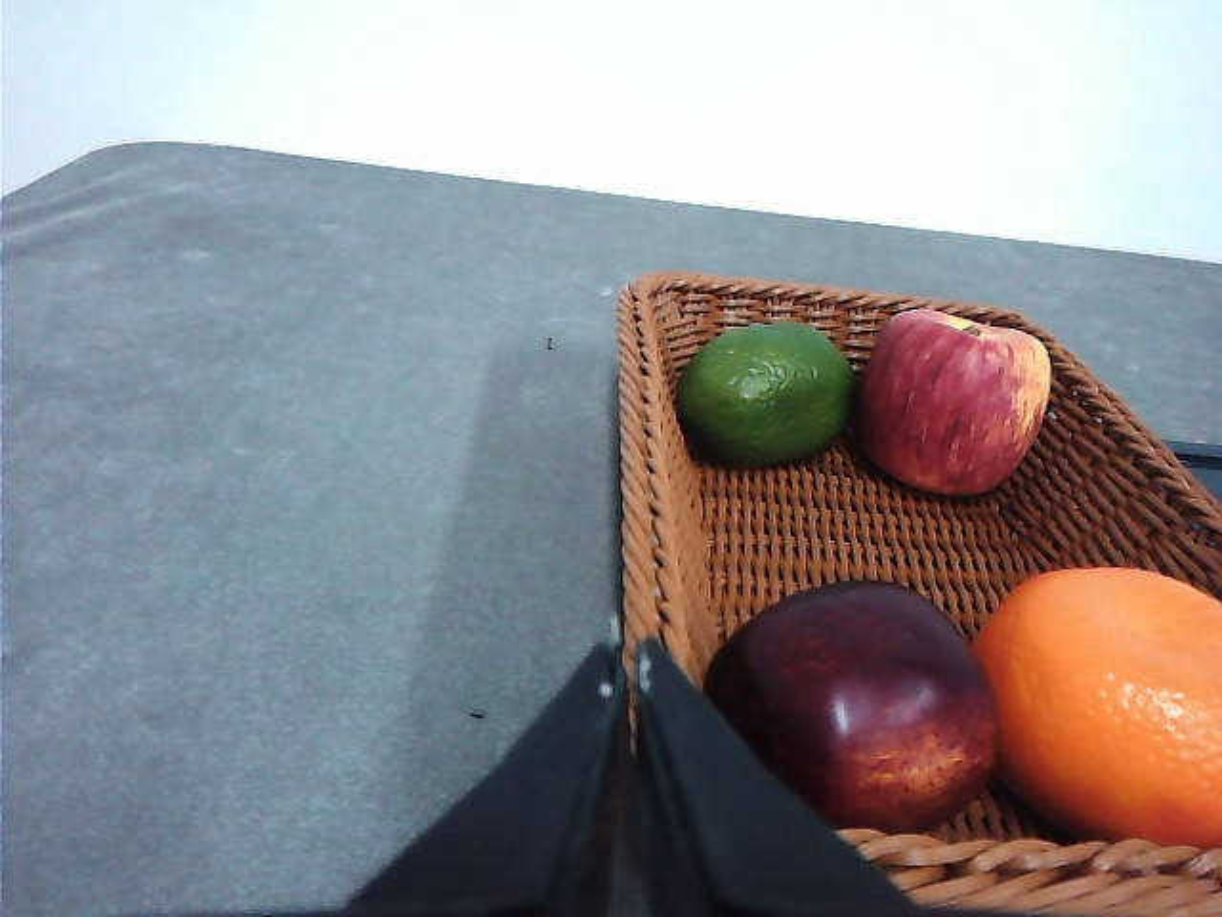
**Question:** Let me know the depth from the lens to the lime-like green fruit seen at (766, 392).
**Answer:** 33.3 cm.

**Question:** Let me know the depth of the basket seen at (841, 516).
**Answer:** 34.4 cm.

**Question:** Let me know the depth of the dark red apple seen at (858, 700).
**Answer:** 19.0 cm.

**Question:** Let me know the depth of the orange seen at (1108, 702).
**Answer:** 20.3 cm.

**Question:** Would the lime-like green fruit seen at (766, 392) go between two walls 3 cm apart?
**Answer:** No.

